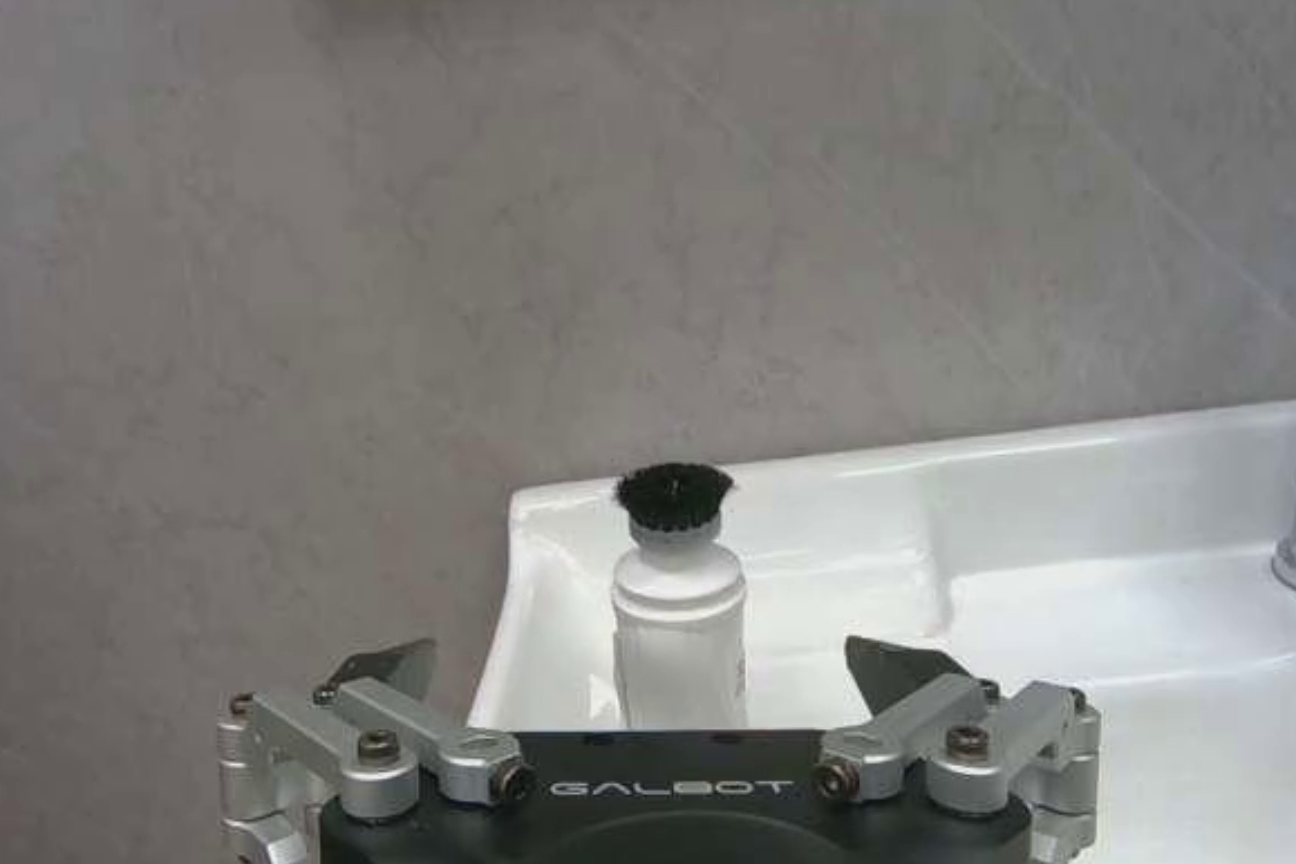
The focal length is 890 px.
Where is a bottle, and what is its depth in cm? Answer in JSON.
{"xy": [679, 623], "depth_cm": 23.9}
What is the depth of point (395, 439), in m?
0.481
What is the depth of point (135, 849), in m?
0.589
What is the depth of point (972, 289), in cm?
43.9
